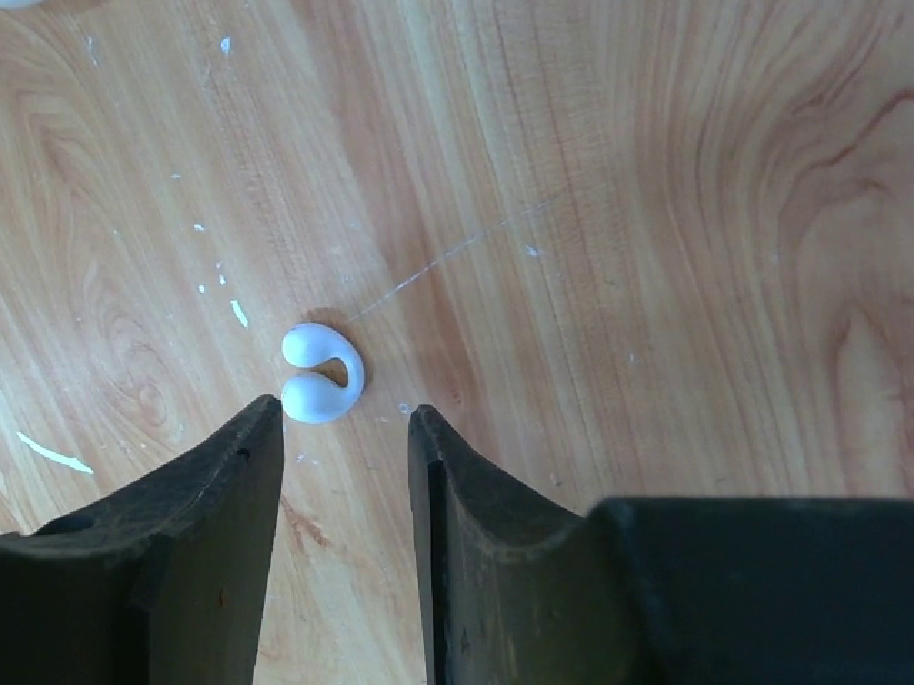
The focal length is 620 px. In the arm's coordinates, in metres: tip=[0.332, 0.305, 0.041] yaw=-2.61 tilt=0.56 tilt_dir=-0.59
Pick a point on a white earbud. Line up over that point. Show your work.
White earbud: at (317, 400)
Spot straight below the gripper: (369, 373)
Offset right in the image: about -0.015 m
Offset up in the image: about -0.008 m
Image right, in the arm's axes = (cos(yaw), sin(yaw)) = (cos(-2.61), sin(-2.61)) = (-0.862, -0.507)
Image up, in the arm's axes = (-sin(yaw), cos(yaw)) = (0.507, -0.862)
Move = offset right * image right + offset up * image up = -0.015 * (-0.862, -0.507) + (-0.008) * (0.507, -0.862) = (0.009, 0.015) m
New position = tip + move = (0.332, 0.305) + (0.009, 0.015) = (0.341, 0.320) m
Distance to move = sqrt(0.009^2 + 0.015^2) = 0.017 m
Lined up before moving (within 0.02 m)? 0.017 < 0.02, so yes
